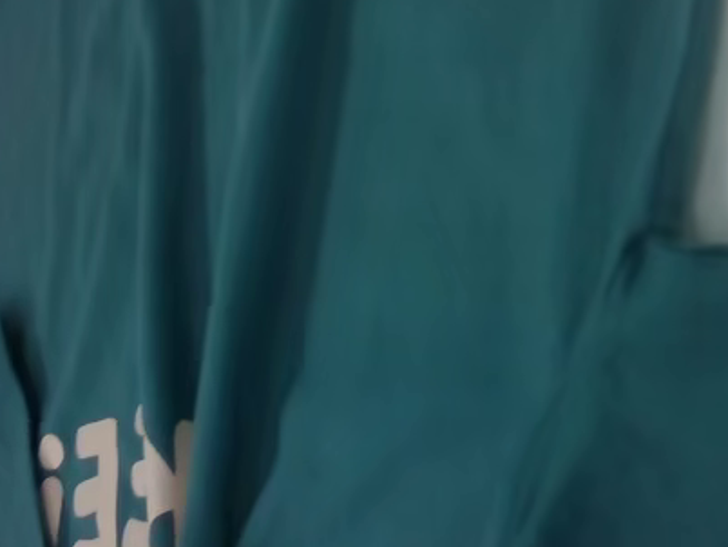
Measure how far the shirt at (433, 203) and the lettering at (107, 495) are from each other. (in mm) Approximately 185 millimetres
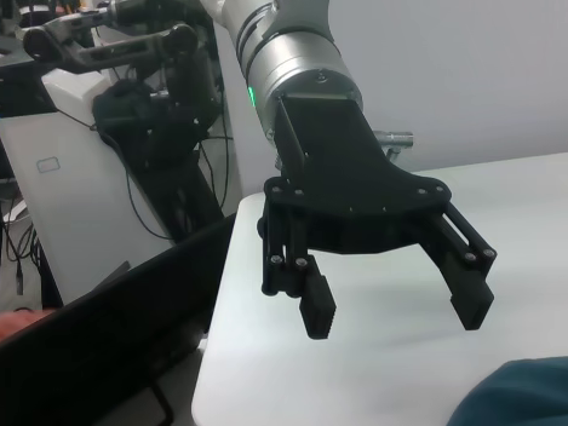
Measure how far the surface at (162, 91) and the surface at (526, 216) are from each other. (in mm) Approximately 1115 millimetres
